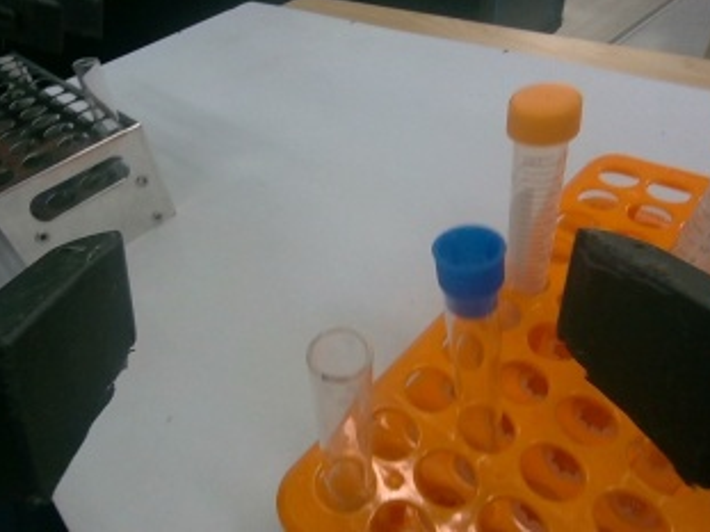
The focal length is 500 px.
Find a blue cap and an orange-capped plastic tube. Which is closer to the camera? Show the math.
Blue cap: pixel (469, 245), depth: about 11.8 cm
Orange-capped plastic tube: pixel (544, 119), depth: about 14.5 cm
Depths: 11.8 < 14.5
Answer: blue cap
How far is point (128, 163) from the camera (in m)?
0.315
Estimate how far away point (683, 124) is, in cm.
35.0
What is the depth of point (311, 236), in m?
0.321
